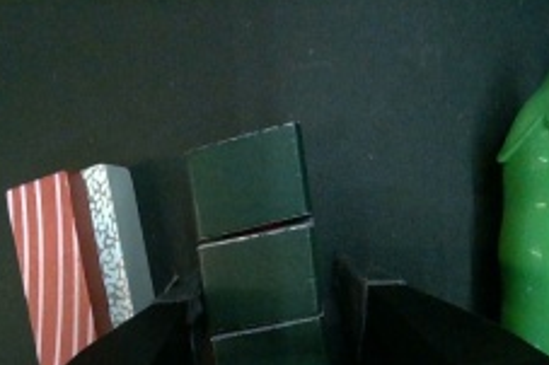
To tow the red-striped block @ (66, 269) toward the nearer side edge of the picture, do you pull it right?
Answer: no
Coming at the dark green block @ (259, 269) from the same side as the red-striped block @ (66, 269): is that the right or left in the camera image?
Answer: left
